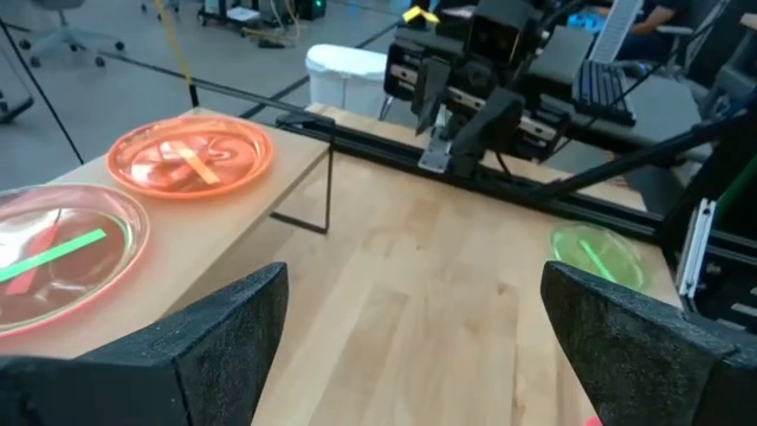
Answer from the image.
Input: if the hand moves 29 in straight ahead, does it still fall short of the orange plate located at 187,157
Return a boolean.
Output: false
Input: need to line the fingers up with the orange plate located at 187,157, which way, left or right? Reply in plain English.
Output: Left, that's it.
